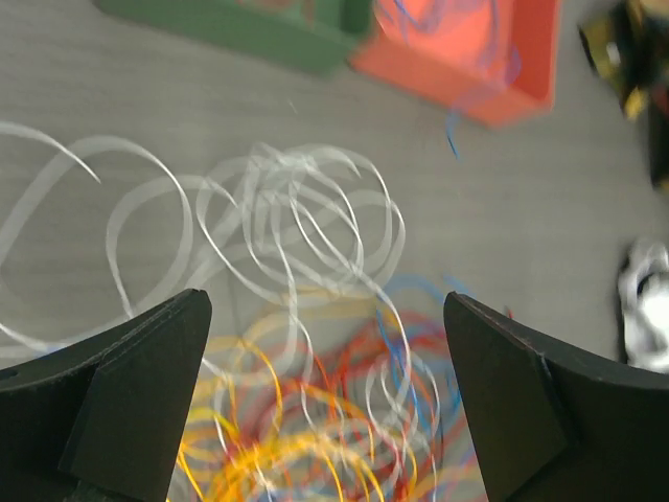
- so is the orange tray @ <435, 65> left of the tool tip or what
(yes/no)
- No
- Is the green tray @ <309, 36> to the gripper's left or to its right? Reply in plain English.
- Relative to the end effector, the green tray @ <309, 36> falls on the left.
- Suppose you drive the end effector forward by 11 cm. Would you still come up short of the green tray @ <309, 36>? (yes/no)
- Yes
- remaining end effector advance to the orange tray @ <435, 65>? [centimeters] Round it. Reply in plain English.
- The gripper's remaining advance to be level with the orange tray @ <435, 65> is 23 cm.
